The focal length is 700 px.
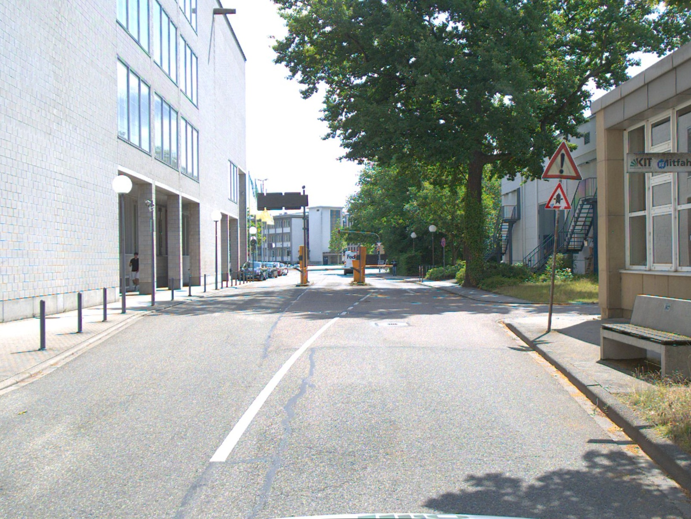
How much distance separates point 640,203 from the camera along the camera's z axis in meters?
15.7

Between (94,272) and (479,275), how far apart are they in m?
18.1

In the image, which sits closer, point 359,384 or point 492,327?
point 359,384

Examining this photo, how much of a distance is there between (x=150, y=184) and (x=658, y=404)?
28.3 m

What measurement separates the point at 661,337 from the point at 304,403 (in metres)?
4.26

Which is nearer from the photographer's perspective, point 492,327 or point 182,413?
point 182,413

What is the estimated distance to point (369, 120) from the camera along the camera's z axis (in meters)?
28.7

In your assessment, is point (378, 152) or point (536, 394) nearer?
point (536, 394)

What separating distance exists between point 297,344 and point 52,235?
1115 cm

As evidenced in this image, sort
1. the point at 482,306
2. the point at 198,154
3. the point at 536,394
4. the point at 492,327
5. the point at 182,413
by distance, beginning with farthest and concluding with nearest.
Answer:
the point at 198,154 > the point at 482,306 > the point at 492,327 > the point at 536,394 > the point at 182,413

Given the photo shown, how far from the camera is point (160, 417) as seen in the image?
7046 millimetres

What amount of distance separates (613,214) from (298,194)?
1158 inches

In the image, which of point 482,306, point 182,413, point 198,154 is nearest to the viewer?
point 182,413

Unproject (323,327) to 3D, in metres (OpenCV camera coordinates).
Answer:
(-0.48, 1.45, 15.61)

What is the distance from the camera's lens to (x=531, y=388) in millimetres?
8082

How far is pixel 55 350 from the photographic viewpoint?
12412 millimetres

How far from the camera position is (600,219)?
16.4 metres

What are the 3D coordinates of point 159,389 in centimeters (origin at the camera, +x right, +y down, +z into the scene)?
(-222, 148, 843)

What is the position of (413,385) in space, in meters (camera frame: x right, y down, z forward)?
(0.82, 1.44, 8.36)

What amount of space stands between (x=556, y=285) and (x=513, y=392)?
2245 cm

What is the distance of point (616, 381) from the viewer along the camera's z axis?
7.91m

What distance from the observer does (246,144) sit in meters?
64.3

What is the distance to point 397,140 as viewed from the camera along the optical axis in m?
28.1
